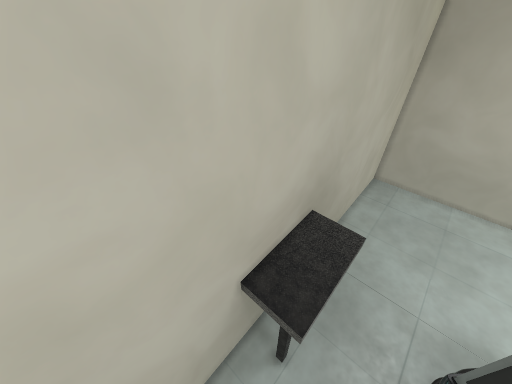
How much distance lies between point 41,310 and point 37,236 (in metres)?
0.131

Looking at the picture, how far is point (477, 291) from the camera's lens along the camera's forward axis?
1.291m

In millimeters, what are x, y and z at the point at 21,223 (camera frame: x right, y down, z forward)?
(-283, 38, 258)

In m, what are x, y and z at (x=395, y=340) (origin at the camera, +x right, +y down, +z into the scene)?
(0.719, 0.765, 1.105)

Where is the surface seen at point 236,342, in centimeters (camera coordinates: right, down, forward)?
(-9.9, 76.5, 109.0)

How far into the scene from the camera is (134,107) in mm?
296

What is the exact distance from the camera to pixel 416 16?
1043 millimetres

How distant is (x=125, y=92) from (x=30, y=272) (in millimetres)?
272

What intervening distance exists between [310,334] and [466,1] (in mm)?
2131

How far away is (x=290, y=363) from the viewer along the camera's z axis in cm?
104.0

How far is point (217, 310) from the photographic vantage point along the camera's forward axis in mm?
766

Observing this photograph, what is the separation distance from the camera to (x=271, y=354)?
1069 mm

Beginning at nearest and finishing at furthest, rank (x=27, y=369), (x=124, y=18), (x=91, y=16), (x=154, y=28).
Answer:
1. (x=91, y=16)
2. (x=124, y=18)
3. (x=154, y=28)
4. (x=27, y=369)

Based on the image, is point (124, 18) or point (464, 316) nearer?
point (124, 18)

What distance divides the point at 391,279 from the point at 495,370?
0.741 metres

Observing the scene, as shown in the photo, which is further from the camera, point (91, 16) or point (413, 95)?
point (413, 95)

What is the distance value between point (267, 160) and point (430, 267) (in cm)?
150.7

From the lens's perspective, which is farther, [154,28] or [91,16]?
[154,28]

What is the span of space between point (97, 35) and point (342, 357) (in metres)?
1.416

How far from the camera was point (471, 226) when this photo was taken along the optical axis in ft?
5.514

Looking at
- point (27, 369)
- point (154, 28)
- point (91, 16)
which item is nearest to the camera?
point (91, 16)

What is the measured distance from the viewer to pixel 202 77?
0.352 meters

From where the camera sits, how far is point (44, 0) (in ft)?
0.663
